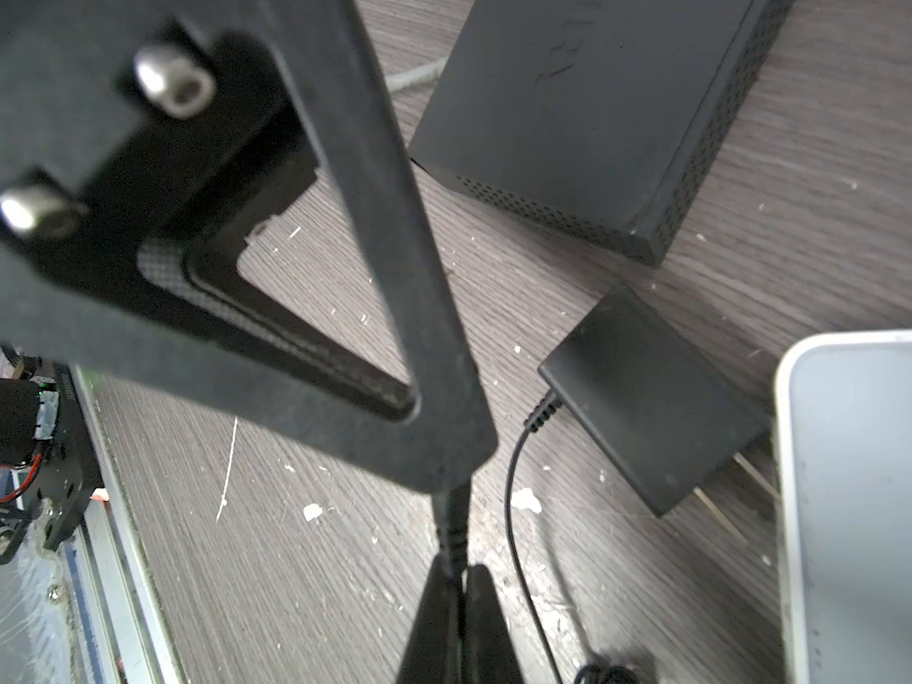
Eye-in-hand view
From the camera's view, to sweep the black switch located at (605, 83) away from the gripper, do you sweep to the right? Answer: Yes
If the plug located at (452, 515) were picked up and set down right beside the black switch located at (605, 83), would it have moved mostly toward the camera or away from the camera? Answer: Away from the camera
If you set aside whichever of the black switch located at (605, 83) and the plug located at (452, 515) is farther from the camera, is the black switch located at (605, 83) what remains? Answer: No
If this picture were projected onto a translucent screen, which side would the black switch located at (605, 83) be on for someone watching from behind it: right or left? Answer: Left
